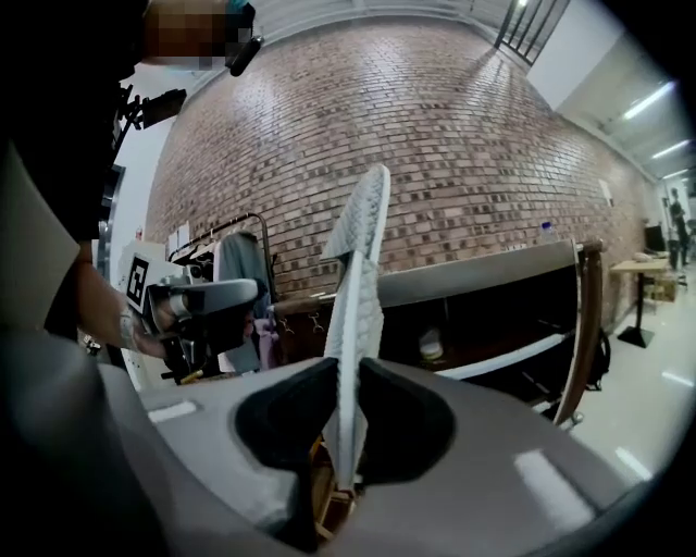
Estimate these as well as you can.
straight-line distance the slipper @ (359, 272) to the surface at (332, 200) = 89.6 centimetres
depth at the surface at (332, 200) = 88.0 centimetres
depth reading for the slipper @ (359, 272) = 11.2 centimetres
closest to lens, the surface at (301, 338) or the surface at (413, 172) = the surface at (301, 338)
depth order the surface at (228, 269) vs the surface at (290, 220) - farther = the surface at (290, 220)
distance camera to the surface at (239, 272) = 60.2 centimetres
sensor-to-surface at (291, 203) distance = 92.1 centimetres
